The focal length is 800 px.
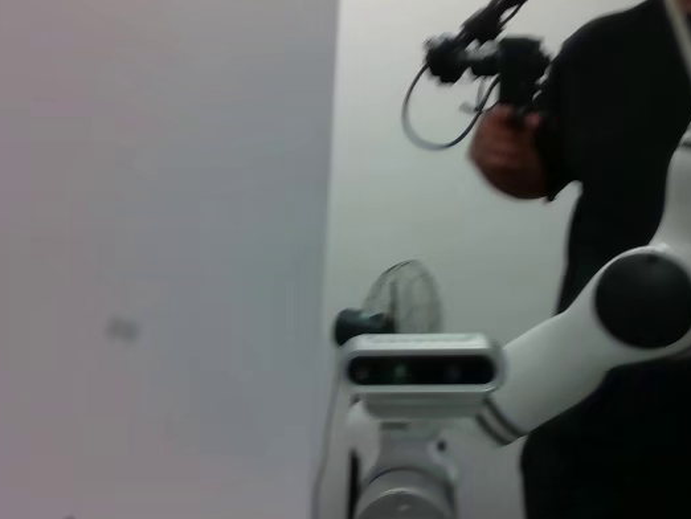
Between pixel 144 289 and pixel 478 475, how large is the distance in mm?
1741

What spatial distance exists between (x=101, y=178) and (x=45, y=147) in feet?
0.205

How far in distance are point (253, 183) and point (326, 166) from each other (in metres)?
0.077

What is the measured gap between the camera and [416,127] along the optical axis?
2417mm

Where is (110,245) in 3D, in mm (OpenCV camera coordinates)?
(-240, -14, 832)

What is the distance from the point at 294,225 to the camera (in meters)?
0.837

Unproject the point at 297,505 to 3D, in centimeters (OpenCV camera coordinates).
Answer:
(-5.1, 26.0, 85.4)

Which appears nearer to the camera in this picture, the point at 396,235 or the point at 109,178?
the point at 109,178

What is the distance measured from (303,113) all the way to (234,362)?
0.881 ft

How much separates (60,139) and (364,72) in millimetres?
1713

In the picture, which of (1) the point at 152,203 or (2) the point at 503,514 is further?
(2) the point at 503,514

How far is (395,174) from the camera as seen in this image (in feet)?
8.107

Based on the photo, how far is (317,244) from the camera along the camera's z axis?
839mm

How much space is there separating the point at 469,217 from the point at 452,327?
34.5cm

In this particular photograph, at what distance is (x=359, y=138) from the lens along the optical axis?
2.460m

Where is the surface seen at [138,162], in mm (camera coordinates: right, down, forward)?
(-211, -99, 830)

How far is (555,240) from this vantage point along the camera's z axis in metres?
2.493

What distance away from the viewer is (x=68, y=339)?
834mm

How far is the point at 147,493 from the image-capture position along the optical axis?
84.4 centimetres

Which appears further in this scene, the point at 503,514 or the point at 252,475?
the point at 503,514

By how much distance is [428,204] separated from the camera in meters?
2.480
